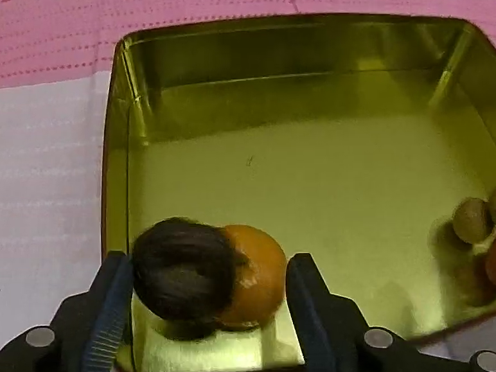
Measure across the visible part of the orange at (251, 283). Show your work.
Actual size ≈ 4.1 cm
Endpoints: (250, 328), (254, 227)
Size in pixels = sqrt((254 - 250)^2 + (328 - 227)^2) = 101 px
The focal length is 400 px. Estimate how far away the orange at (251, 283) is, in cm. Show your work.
Distance from the camera = focal length * actual size / size in pixels = 400 * 4.1 / 101 = 16.2 cm
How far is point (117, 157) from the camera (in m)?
0.18
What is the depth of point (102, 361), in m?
0.08
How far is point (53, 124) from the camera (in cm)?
24.0
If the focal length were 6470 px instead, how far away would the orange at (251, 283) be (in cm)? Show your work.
Distance from the camera = focal length * actual size / size in pixels = 6470 * 4.1 / 101 = 262.6 cm
